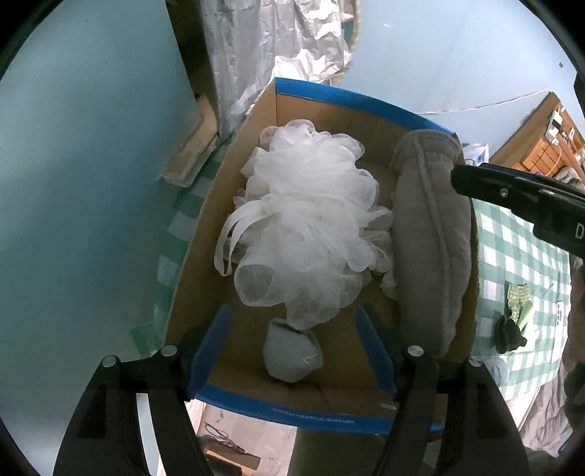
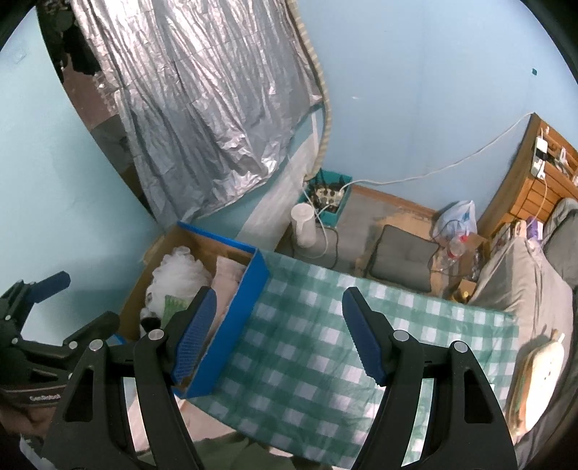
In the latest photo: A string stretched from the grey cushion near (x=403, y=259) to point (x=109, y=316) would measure 40.9 in.
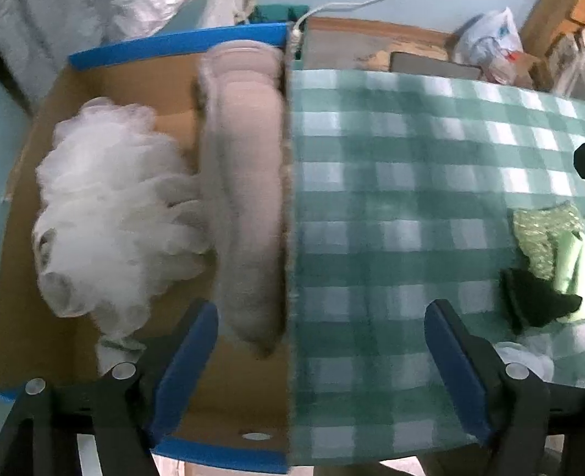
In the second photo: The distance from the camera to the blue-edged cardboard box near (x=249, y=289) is 15.8 in.
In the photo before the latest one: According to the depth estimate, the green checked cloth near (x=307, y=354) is 14.7 in from the camera.
